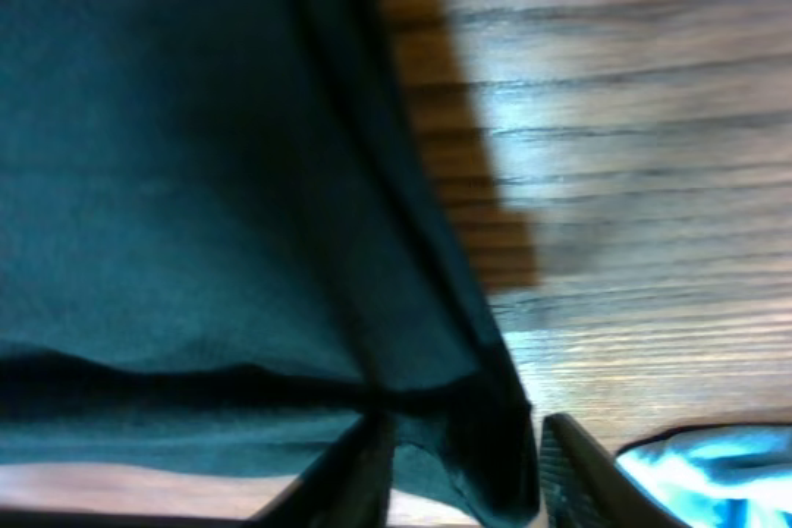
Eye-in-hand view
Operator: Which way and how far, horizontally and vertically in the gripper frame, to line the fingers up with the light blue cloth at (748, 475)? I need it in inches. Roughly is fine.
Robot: 3in to the right; 2in down.
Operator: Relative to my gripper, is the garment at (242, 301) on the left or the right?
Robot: Left.
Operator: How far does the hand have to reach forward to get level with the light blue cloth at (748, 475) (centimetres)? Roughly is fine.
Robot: About 3cm.
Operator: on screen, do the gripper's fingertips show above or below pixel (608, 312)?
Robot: Below.
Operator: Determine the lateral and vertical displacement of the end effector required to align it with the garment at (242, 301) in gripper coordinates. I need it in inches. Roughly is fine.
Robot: 2in to the left; 1in up.
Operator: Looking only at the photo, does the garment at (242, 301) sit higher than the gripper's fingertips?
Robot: Yes.
